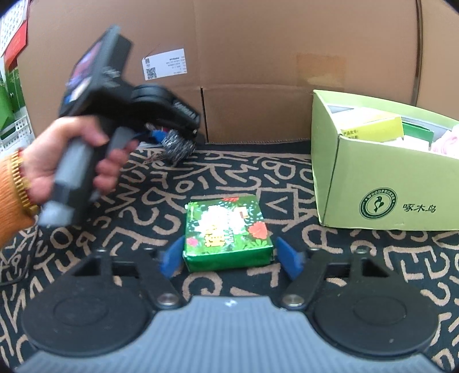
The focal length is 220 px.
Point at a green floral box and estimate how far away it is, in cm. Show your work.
Location: (227, 232)
Opposite edges: (186, 237), (267, 229)
Span in pixels = sqrt((267 - 186)^2 + (237 - 229)^2) = 81 px
Actual span ≈ 5.5 cm
Depth = focal length * actual span / span in pixels = 220 * 5.5 / 81 = 14.9 cm
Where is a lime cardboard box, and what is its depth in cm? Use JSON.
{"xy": [381, 184], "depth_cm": 13.5}
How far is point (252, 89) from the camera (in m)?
0.266
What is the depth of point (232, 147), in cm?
31.1
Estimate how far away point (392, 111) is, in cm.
21.4
